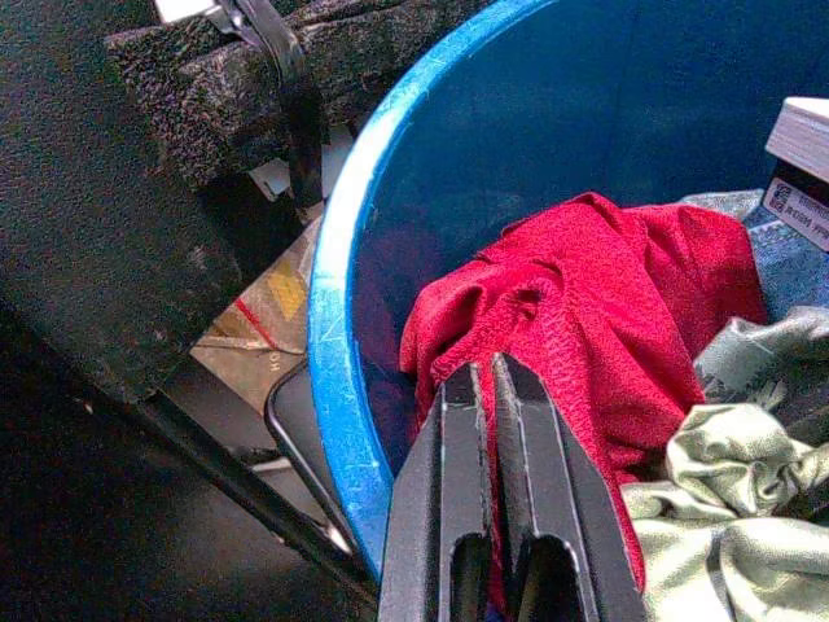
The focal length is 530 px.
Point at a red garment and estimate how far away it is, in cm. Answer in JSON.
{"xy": [605, 297], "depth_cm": 16.3}
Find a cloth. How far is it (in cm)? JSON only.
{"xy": [723, 563], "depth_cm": 13.0}
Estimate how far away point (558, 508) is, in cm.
7.4
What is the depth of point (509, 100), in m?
0.233
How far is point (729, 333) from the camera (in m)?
0.181
